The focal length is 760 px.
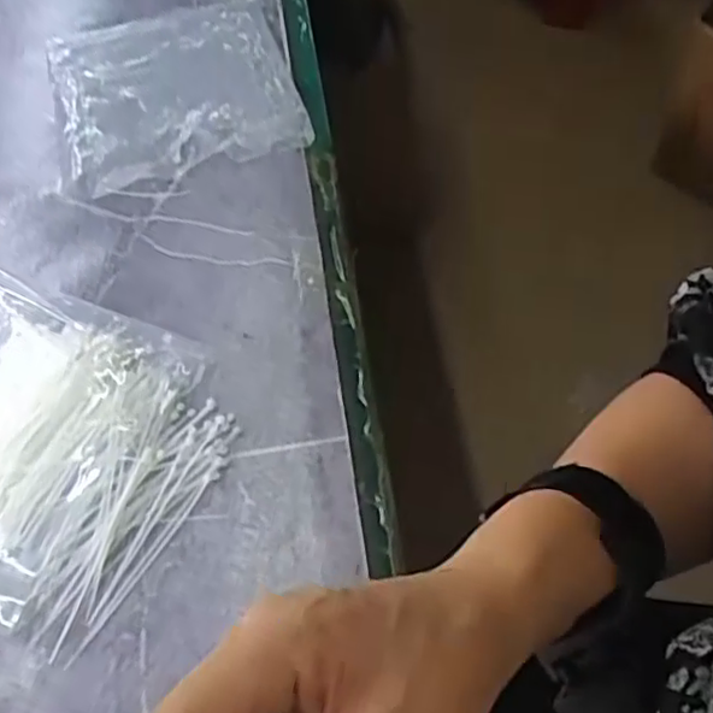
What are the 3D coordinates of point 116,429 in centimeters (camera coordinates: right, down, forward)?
(-13.9, 4.2, 44.0)

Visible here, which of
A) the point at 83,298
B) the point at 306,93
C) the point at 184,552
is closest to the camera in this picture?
the point at 184,552

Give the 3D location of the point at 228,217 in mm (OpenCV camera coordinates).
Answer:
(-94, -102, 555)

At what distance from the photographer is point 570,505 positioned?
285 mm

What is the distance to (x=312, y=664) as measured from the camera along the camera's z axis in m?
0.206

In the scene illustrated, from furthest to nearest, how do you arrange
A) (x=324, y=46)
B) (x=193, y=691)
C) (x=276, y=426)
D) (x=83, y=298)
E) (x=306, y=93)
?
(x=324, y=46), (x=306, y=93), (x=83, y=298), (x=276, y=426), (x=193, y=691)

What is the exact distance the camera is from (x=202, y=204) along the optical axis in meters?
0.566

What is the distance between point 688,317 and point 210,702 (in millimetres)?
279

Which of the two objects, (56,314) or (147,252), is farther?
(147,252)

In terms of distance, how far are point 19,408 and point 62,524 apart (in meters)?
0.082

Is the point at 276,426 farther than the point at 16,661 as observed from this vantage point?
Yes

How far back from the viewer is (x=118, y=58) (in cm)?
70.6

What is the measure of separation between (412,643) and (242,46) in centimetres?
59.7

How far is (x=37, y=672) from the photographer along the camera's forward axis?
1.231 ft

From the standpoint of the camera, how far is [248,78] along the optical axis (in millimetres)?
645

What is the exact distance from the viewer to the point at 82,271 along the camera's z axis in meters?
0.527

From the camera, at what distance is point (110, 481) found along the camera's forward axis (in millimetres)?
425

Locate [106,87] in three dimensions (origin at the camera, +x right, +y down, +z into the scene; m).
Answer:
(-0.211, -0.227, 0.642)

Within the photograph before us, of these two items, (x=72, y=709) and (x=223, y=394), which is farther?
(x=223, y=394)

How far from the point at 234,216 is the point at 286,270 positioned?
6.8 cm

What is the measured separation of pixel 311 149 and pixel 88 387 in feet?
0.854

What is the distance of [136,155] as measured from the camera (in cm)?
60.8

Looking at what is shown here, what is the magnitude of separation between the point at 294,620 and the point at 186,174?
1.489ft
